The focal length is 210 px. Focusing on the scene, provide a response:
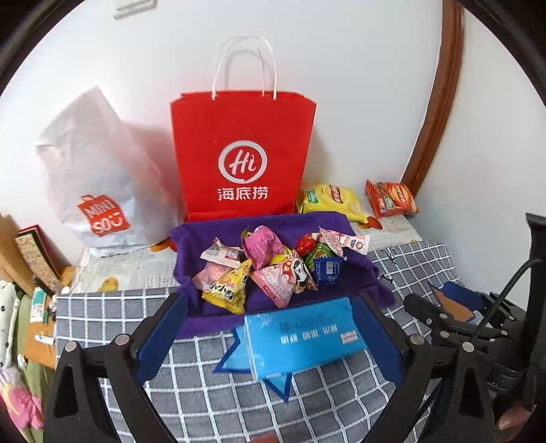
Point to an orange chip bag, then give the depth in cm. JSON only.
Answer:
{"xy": [391, 199], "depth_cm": 54.1}

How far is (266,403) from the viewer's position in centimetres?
21.8

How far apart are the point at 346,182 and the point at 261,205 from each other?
30.4cm

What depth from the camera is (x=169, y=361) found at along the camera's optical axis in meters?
0.24

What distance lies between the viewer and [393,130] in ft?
1.56

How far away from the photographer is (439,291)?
1.194 ft

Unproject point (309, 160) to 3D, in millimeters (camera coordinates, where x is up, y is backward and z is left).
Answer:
(193, -499, -101)

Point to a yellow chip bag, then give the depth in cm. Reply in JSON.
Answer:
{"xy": [329, 199], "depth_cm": 48.9}

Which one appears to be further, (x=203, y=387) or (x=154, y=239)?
(x=154, y=239)

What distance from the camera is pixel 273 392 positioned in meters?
0.23

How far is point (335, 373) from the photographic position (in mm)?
254

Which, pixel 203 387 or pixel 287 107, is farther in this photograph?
pixel 287 107

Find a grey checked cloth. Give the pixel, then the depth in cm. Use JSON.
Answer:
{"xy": [212, 392], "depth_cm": 22.2}

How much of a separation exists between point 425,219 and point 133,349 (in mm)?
802

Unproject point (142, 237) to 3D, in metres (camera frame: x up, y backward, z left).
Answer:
(-0.001, -0.354, 0.247)

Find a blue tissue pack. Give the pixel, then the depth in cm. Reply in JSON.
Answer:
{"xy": [304, 337], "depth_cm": 24.1}

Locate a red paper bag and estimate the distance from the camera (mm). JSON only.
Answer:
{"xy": [242, 153], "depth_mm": 332}

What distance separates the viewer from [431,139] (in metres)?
0.47

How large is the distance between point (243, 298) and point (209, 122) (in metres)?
0.28

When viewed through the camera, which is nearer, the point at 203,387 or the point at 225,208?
the point at 203,387

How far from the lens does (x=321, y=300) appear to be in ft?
0.96

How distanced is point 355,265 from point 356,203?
20.3cm

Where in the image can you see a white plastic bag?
(92, 177)
